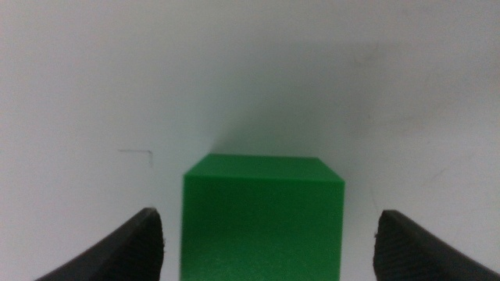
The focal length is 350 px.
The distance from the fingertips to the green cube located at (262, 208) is 1.0 cm.
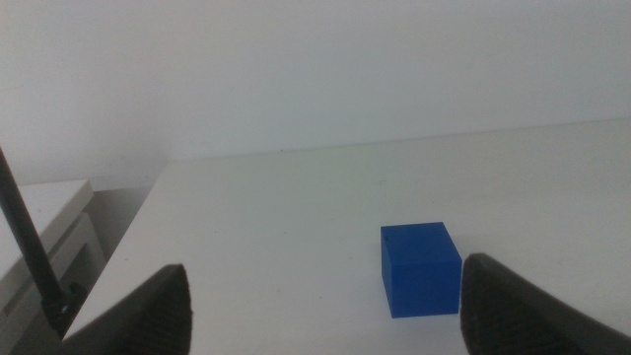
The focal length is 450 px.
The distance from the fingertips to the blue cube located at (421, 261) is 22.1 cm.
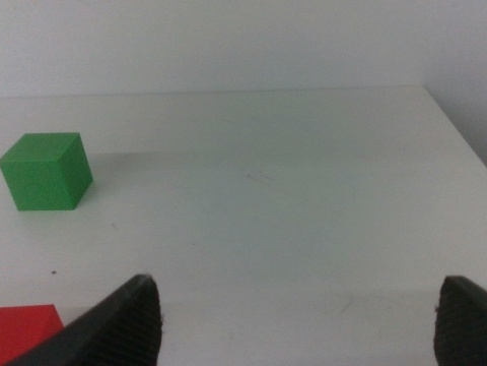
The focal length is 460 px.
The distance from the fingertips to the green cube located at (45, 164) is 33.5 cm.
